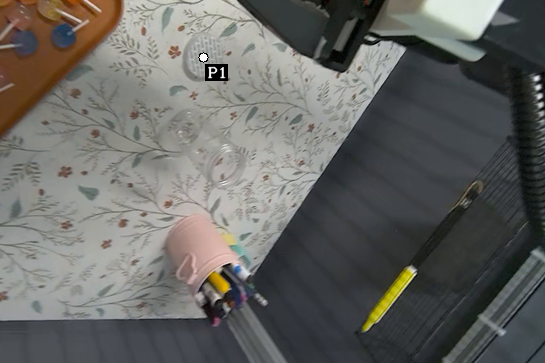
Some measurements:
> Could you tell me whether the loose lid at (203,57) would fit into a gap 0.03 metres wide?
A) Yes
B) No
B
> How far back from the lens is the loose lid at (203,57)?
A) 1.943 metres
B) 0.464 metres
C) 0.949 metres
B
